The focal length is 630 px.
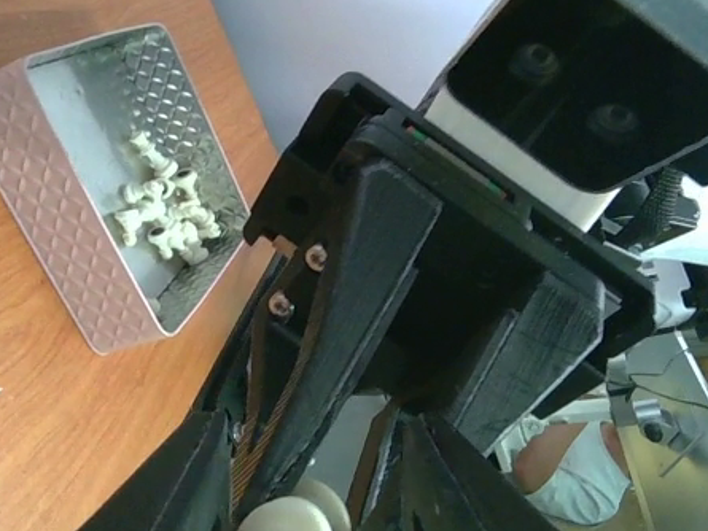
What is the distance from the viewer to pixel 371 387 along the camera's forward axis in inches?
7.19

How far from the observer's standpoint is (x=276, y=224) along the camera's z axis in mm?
181

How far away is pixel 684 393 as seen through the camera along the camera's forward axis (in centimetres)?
93.1

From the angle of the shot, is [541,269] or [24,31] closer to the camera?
[541,269]

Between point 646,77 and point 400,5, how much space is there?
0.636 m

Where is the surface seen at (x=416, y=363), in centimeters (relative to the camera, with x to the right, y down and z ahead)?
(1.7, 2.7, 17.6)

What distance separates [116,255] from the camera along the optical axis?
0.322m

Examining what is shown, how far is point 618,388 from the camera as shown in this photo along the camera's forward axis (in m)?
0.995

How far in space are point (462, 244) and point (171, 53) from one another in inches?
14.41

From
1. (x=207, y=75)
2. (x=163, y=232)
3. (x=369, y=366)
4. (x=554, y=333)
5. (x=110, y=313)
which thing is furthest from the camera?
(x=207, y=75)

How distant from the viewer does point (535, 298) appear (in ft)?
0.455

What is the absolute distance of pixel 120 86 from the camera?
1.446 ft

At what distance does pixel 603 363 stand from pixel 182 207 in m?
0.359

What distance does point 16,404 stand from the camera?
300 mm

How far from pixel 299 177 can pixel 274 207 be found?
0.046 feet

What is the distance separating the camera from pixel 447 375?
0.144 meters

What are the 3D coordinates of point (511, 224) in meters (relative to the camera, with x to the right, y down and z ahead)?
(0.037, -0.010, 0.148)

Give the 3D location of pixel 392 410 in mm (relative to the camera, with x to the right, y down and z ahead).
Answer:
(10, 37, 164)

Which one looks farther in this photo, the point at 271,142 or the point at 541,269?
the point at 271,142

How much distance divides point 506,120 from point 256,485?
8.8 centimetres

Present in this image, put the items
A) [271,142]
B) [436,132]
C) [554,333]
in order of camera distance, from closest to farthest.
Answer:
[554,333]
[436,132]
[271,142]

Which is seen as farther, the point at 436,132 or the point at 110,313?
the point at 110,313

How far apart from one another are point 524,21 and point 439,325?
0.083 meters
